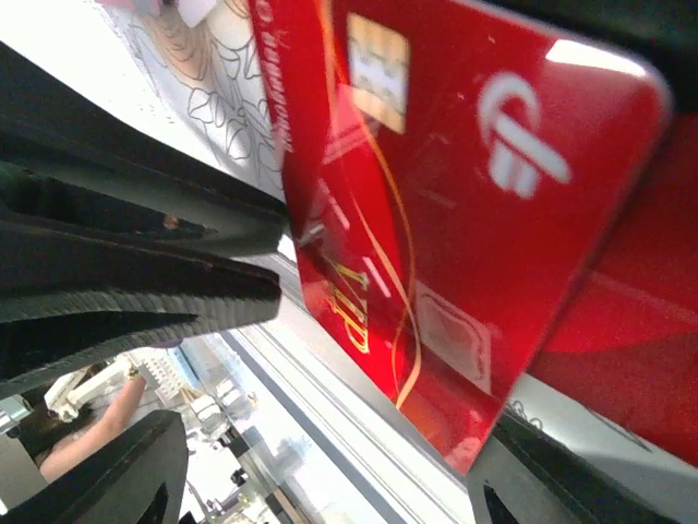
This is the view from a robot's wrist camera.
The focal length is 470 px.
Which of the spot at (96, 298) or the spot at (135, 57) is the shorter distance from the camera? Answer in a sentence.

I'd say the spot at (96, 298).

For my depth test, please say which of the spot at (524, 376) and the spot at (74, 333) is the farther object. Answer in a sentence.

The spot at (74, 333) is further.

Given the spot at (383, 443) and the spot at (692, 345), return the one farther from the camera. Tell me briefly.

The spot at (383, 443), by depth.

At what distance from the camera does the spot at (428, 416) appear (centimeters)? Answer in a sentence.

It's about 9.1 cm away.

